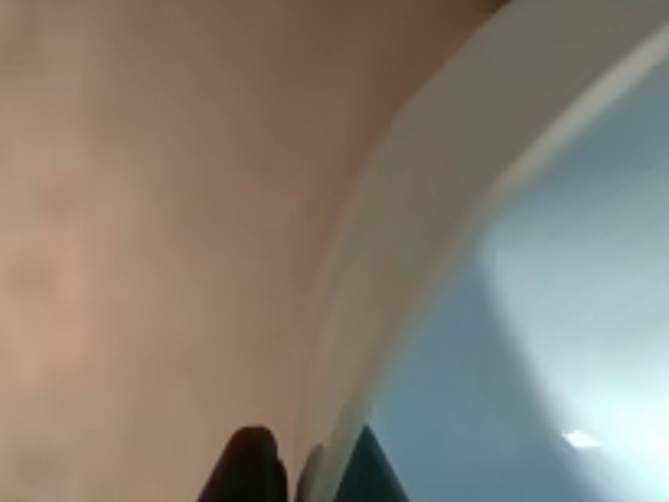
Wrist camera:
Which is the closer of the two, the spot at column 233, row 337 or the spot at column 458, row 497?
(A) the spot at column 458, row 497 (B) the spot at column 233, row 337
(A)

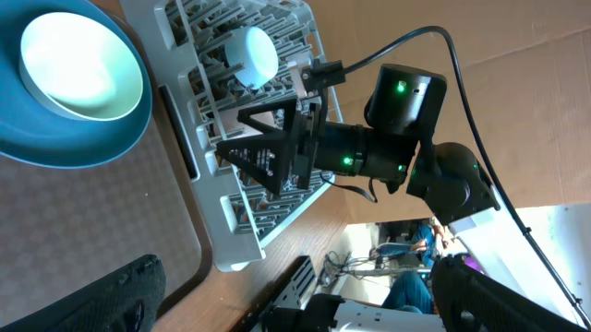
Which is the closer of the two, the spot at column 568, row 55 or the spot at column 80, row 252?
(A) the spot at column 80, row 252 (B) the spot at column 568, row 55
(A)

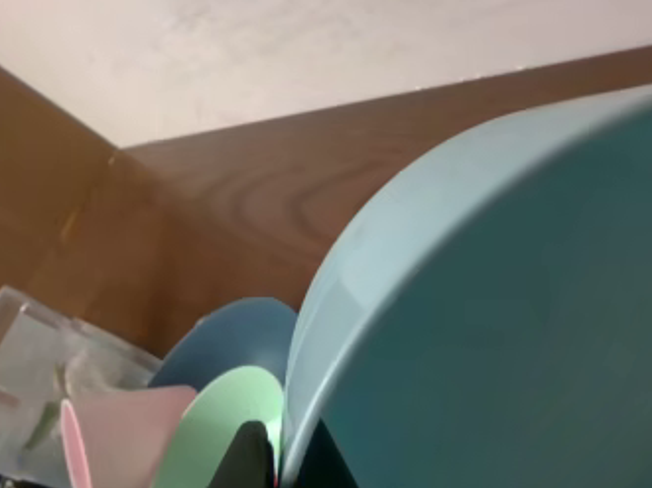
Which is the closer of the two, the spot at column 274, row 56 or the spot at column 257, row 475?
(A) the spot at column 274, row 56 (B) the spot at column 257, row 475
(B)

